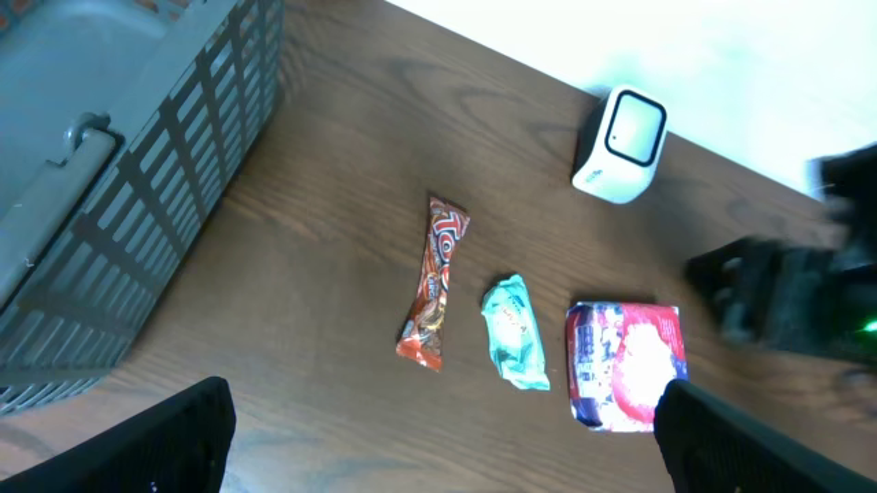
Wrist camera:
(1) how much left or right till im lined up with the orange printed packet at [418, 347]
Solution: About 23 mm to the left.
(2) Does the snack packet at [507, 310] appear on the left or right relative to the tool tip?
Solution: Right, judging by the image.
(3) What's the remaining forward stroke to the snack packet at [507, 310]?
Solution: Still 321 mm.
